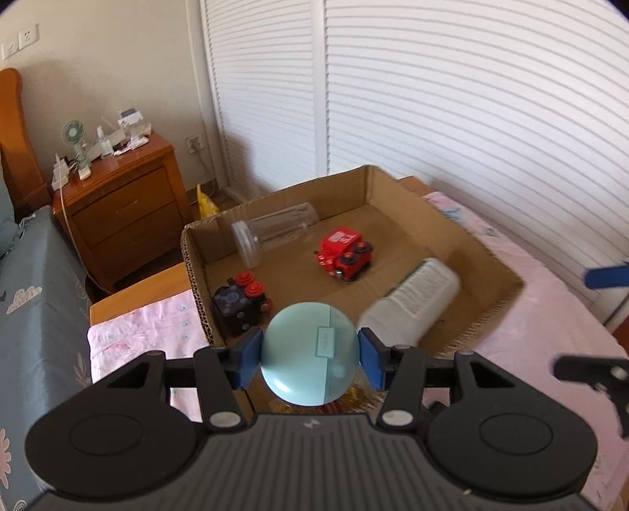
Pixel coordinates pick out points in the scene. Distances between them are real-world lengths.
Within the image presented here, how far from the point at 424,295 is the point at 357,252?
0.102m

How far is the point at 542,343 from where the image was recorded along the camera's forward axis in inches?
9.50

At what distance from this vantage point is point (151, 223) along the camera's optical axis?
3.169 feet

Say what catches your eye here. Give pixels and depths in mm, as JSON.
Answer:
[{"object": "pale blue case", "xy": [310, 353], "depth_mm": 128}]

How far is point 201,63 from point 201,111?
0.253 metres

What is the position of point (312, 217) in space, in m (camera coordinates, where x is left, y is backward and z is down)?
(-0.002, -0.321, -0.051)

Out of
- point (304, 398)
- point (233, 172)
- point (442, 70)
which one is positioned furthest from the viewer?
point (233, 172)

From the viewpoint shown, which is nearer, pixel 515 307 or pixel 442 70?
pixel 515 307

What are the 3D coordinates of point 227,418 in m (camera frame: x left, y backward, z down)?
(0.020, -0.060, 0.037)

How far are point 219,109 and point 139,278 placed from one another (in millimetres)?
851

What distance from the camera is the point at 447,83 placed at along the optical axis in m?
0.413

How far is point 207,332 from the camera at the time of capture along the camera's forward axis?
0.204 metres

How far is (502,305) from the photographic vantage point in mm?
194

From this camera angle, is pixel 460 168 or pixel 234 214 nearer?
pixel 234 214

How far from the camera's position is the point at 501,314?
202mm

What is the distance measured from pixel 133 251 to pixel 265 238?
912mm

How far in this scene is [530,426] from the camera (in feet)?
0.150

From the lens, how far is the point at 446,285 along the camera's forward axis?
21.5 centimetres
